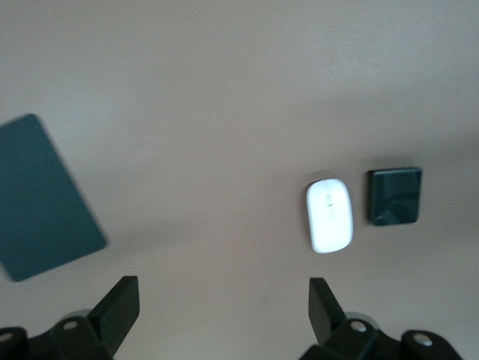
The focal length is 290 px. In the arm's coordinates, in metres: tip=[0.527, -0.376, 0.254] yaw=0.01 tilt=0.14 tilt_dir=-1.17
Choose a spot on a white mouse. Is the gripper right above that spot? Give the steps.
White mouse: pixel (330, 213)
Spot straight below the gripper: (224, 188)
Gap right in the picture ≈ 0.147 m
Gap up in the picture ≈ -0.034 m
Picture right, in the arm's axes = (cos(yaw), sin(yaw)) = (cos(0.01), sin(0.01)) = (1.000, 0.010)
Picture up, in the arm's axes = (-sin(yaw), cos(yaw)) = (-0.010, 1.000)
Move = gap right × picture right + gap up × picture up = 0.147 × (1.000, 0.010) + (-0.034) × (-0.010, 1.000) = (0.147, -0.033) m
Goal = tip + move = (0.527, -0.376) + (0.147, -0.033) = (0.674, -0.409) m
Distance to move = √(0.147² + (-0.033)²) = 0.151 m
Lined up (within 0.02 m)? 0.151 ≥ 0.02, so no
